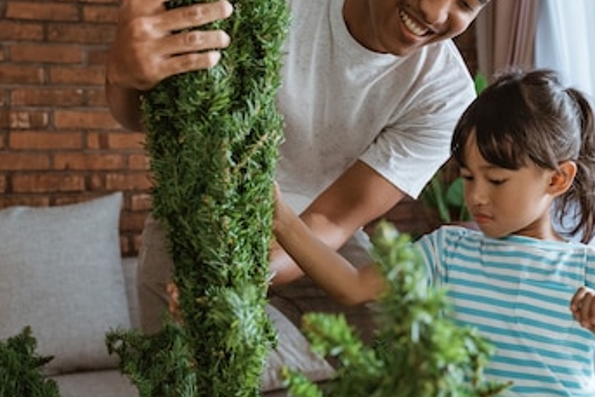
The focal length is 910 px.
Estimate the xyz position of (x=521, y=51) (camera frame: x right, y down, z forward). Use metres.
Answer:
(0.96, -0.63, 3.90)

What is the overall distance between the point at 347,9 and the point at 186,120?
1.12m

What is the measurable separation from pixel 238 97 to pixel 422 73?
3.84ft

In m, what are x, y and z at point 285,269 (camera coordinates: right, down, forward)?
(-0.02, 0.12, 1.56)

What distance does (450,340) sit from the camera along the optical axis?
0.34m

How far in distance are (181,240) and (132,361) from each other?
0.12 meters

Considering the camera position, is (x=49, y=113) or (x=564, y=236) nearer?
(x=564, y=236)

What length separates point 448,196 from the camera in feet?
12.5

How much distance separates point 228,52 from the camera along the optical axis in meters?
0.56

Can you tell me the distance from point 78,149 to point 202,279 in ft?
10.5

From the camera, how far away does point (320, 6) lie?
64.2 inches

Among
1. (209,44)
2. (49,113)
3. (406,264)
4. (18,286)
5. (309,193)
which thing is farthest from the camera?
(49,113)

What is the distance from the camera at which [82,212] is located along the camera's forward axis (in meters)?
3.27

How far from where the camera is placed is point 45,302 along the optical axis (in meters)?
3.05

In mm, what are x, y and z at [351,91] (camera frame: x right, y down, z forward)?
(96, -193, 1624)

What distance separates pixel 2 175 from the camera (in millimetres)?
3557

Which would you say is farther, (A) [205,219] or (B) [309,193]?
(B) [309,193]

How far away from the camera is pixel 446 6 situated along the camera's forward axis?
4.71 ft

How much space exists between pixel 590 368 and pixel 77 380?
74.5 inches

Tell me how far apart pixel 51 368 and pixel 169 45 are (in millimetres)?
2674

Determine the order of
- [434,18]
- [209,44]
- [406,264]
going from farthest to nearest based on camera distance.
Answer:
[434,18]
[209,44]
[406,264]

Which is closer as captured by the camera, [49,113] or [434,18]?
[434,18]

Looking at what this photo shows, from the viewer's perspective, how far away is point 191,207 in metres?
0.55
